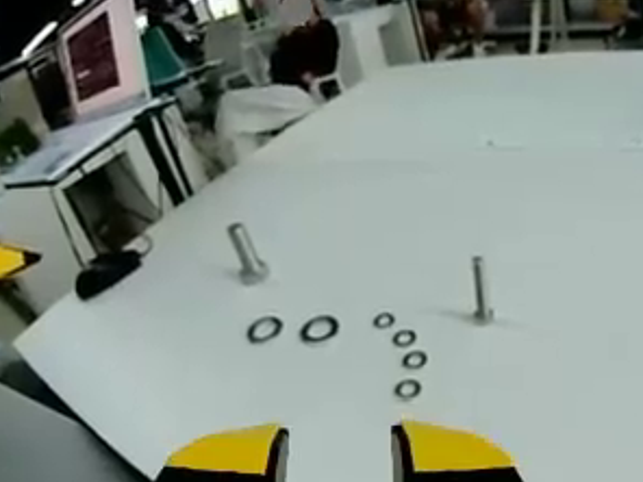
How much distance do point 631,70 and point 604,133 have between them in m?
0.389

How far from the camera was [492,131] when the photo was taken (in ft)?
2.271

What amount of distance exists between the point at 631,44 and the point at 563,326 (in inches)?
176.12

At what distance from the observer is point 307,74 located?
2.601 m

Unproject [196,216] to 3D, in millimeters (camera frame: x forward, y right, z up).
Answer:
(744, -207, 41)

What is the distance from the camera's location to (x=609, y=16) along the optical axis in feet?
11.873

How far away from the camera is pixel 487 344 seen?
33.5 cm

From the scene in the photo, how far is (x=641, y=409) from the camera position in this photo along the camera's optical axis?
23.4cm

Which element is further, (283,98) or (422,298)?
(283,98)

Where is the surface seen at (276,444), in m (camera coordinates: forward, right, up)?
(0.098, -0.010, -0.047)

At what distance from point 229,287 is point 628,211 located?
0.453m

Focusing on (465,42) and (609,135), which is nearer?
(609,135)

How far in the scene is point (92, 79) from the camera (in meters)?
0.899

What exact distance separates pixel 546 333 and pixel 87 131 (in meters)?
0.869

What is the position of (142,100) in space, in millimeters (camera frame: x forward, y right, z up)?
(803, -342, 266)

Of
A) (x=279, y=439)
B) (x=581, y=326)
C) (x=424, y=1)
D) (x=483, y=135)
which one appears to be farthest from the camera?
(x=424, y=1)

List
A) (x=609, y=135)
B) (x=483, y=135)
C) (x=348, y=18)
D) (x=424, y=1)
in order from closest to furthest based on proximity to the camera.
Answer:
(x=609, y=135), (x=483, y=135), (x=348, y=18), (x=424, y=1)

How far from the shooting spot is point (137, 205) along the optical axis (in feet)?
8.449

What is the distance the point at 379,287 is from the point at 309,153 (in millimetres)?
464

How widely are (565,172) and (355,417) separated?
1.337 feet

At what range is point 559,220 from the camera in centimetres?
43.8

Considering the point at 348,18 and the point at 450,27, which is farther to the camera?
the point at 450,27

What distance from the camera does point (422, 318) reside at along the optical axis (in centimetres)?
38.5
